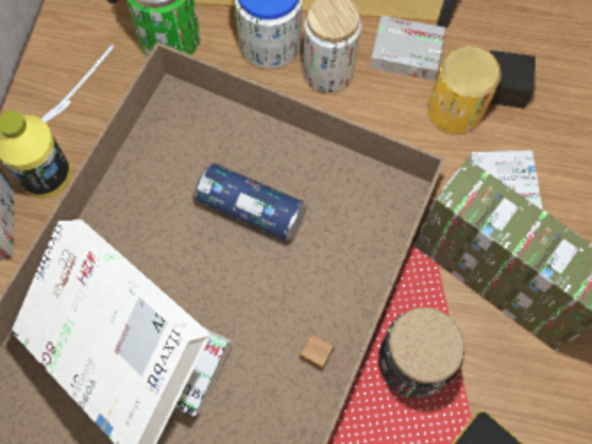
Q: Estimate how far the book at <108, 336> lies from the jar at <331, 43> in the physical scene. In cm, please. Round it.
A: 44 cm
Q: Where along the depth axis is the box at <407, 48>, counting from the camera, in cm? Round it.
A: 110 cm
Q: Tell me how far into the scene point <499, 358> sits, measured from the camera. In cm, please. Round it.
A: 99 cm
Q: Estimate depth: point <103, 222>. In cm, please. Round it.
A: 104 cm
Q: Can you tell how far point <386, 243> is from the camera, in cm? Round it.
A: 103 cm
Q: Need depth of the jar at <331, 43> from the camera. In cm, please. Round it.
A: 99 cm
